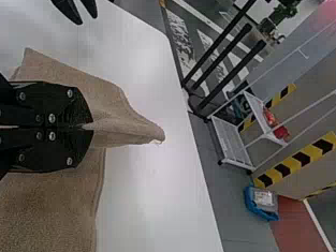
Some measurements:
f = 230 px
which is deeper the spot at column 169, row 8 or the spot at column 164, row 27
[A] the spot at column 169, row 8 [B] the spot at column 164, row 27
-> A
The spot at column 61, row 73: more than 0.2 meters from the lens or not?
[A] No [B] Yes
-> B
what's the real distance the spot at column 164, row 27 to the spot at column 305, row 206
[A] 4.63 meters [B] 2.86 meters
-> B
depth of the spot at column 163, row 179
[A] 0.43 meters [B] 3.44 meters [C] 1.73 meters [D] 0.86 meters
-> A
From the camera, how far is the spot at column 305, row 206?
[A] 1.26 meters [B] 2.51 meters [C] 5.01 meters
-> B
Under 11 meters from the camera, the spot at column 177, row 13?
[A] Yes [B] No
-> A
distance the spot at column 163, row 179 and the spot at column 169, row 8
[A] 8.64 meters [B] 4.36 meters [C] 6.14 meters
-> B
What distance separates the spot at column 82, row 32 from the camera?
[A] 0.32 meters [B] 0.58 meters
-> B
